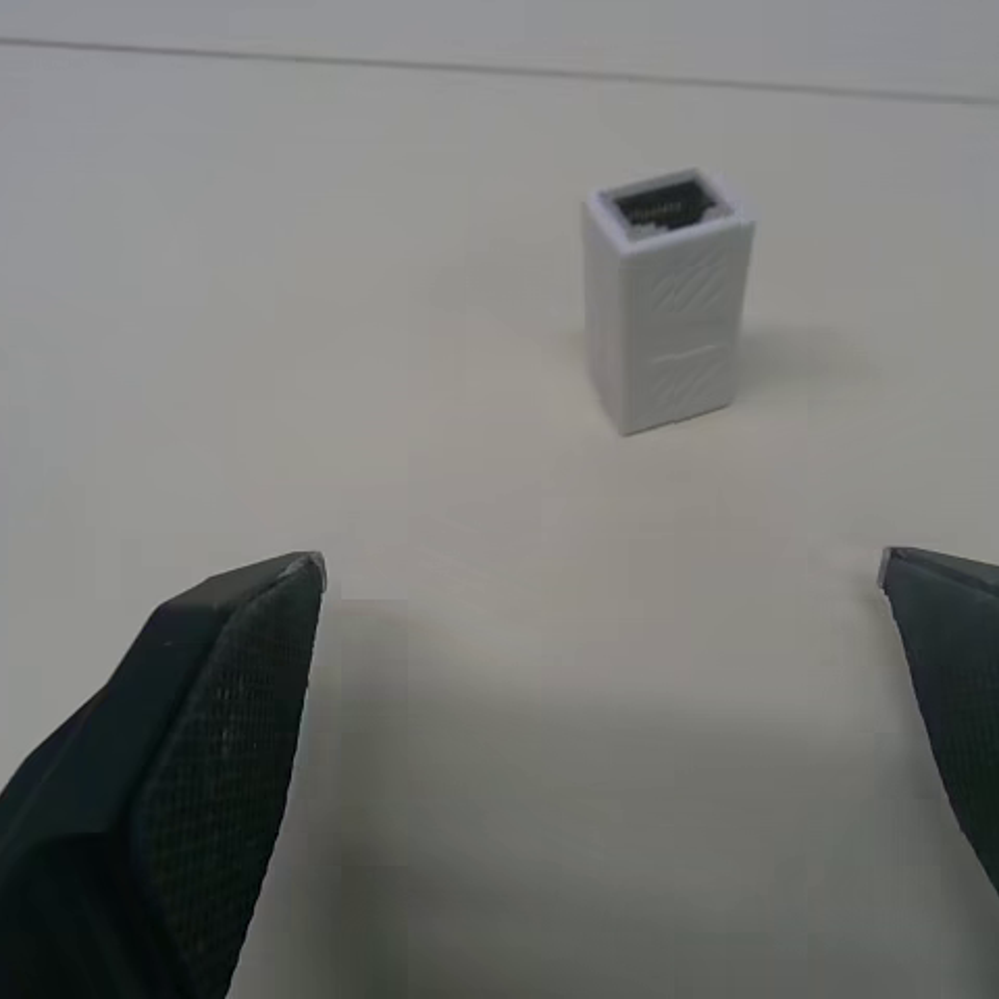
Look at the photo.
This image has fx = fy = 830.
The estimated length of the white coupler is 3.6 cm.
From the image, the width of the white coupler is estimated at 2.2 cm.
